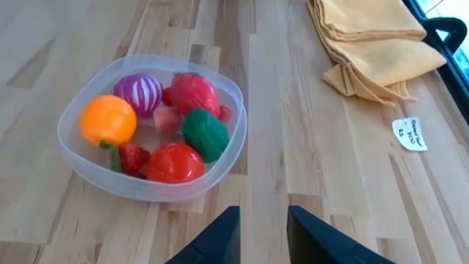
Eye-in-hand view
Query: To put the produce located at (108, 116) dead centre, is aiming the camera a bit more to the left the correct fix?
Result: yes
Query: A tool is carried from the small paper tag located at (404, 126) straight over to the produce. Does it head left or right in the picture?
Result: left
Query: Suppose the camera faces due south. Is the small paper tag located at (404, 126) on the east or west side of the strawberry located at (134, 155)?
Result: west
